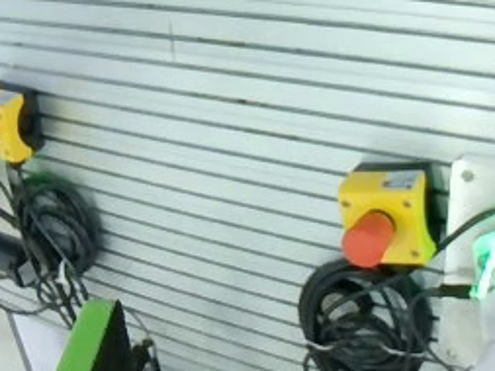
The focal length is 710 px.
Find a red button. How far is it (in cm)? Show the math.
Location: (366, 241)
Endpoints: (349, 261), (391, 219)
Size in the image = √((391 − 349)² + (261 − 219)²) = 59 px
True size ≈ 4.9 cm
Depth = focal length × true size ÷ size in the image = 710 × 4.9 ÷ 59 = 59.0 cm
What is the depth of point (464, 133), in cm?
60.3
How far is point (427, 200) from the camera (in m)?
0.624
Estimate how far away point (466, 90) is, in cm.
58.7
